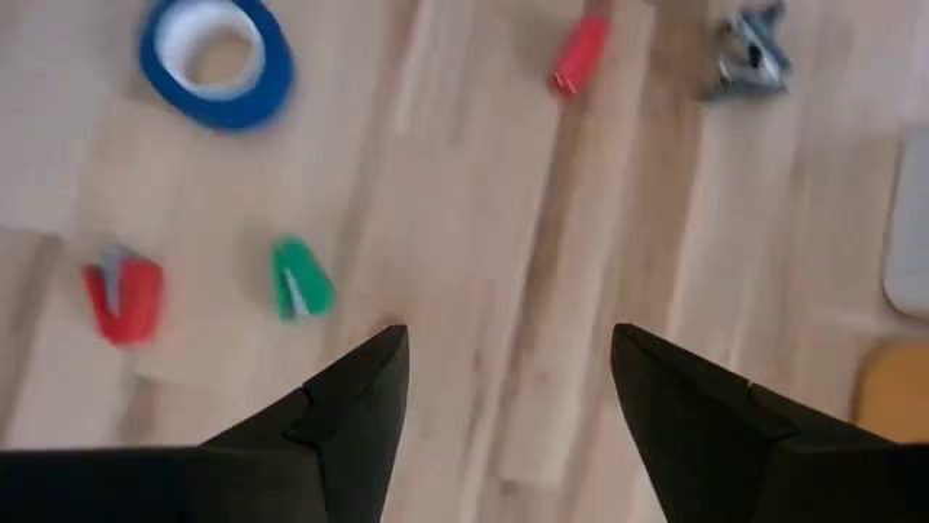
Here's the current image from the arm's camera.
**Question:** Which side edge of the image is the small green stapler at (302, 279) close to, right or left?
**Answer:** Left.

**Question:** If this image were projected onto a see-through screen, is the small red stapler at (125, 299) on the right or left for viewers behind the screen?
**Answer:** Right.

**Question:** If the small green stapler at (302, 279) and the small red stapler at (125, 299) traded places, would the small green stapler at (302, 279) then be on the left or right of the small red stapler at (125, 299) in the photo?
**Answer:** Left.

